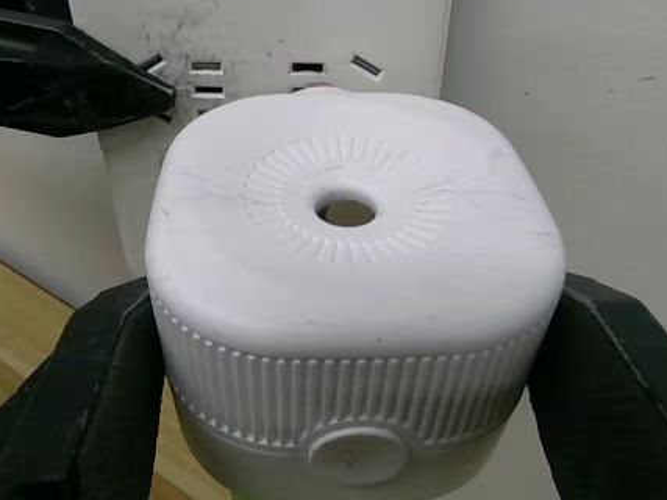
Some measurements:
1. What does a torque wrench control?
How tightly a fastener is turned
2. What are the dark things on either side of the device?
Black gripper fingers
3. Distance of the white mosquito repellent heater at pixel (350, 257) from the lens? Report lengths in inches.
Approximately 3.1 inches.
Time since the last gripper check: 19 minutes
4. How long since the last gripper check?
19 minutes
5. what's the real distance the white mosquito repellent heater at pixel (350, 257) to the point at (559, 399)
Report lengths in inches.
Straight line: 1.5 inches.
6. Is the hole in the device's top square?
No, the hole in its top is round.
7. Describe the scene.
A white plastic device with rounded corners and ribbed sides is held between black gripper fingers. Behind it is a scuffed white power strip or socket panel with several slots, against a pale surface. A bit of wood-coloured surface shows at the lower left.
